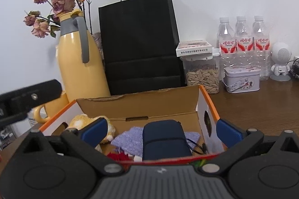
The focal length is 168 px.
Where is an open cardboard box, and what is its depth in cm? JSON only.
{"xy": [140, 104], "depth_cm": 39.5}
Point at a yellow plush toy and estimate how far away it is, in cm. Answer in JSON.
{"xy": [81, 120], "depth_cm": 31.1}
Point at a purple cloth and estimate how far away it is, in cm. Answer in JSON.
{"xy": [128, 141], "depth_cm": 28.7}
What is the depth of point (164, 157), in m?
0.210
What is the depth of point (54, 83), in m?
0.133
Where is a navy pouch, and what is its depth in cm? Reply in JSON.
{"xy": [165, 138], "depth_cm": 25.0}
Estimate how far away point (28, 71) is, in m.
0.834
